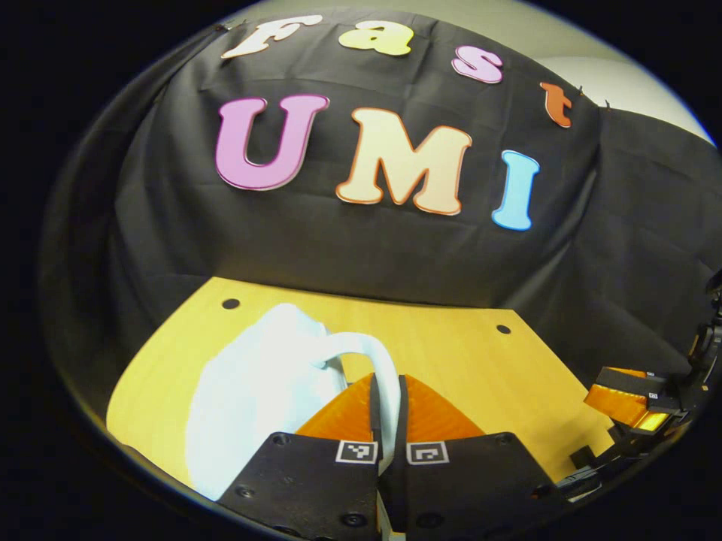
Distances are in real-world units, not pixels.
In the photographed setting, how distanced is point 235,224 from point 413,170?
1.667ft

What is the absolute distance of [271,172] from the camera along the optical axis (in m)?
0.53

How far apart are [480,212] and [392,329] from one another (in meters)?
0.45

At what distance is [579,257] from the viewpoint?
0.64m

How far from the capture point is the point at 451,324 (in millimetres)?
645

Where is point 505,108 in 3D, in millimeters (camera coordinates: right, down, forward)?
(419, -583, 479)

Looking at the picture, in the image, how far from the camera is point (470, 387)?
42.1cm

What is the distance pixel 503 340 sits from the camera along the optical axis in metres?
0.58

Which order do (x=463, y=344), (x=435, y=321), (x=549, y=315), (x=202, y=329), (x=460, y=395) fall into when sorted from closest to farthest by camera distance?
(x=460, y=395) → (x=202, y=329) → (x=463, y=344) → (x=435, y=321) → (x=549, y=315)

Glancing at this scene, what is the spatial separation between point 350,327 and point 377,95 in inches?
27.13

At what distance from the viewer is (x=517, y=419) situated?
31.9cm

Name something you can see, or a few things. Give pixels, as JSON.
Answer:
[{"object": "suitcase lid", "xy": [257, 390]}]

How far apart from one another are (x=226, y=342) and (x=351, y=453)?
20.43 inches

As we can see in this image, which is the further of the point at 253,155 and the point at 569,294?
the point at 569,294

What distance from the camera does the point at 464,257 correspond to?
674 millimetres

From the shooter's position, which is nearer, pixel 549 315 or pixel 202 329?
pixel 202 329

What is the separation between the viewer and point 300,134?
1.575 feet

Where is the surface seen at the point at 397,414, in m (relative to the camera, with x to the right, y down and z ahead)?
(0.015, 0.078, 0.095)
